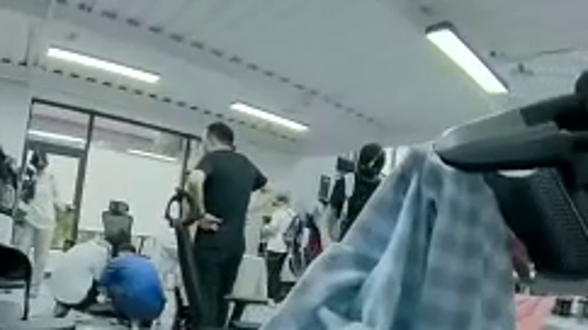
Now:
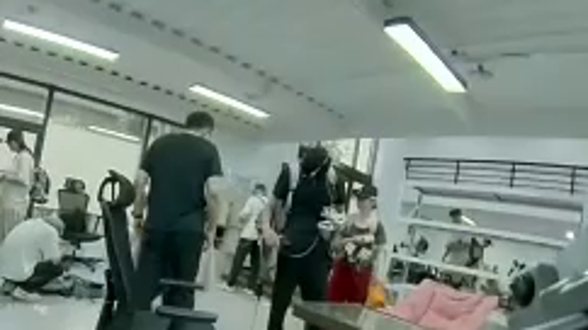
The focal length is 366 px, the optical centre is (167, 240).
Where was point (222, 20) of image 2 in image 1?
[261, 37]
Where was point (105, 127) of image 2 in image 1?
[144, 149]
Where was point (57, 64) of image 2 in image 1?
[96, 89]
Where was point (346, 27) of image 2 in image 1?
[386, 37]
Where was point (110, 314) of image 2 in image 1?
out of view
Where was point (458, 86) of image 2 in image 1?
[499, 87]
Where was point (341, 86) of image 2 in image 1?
[380, 95]
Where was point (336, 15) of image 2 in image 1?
[375, 26]
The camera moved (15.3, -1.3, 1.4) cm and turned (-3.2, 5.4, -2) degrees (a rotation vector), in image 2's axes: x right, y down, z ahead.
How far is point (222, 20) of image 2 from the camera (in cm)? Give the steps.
Same point in image 1: (261, 37)
Lens distortion: too large to triangulate
Depth: about 311.4 cm
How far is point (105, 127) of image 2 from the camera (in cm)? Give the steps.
Same point in image 1: (144, 149)
Lens distortion: small
Corrected for the turn = (144, 149) rotated by (3.2, -5.4, 2) degrees = (112, 125)
Shift in x = 112 - 105 = 7 px, too small to triangulate
Depth: about 519.3 cm
